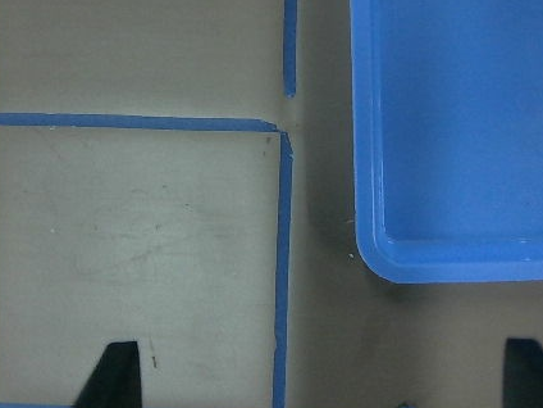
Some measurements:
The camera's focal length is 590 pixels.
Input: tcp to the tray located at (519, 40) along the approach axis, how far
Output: 30.7cm
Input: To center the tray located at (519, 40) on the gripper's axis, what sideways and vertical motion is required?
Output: Right 17.2cm and up 9.7cm
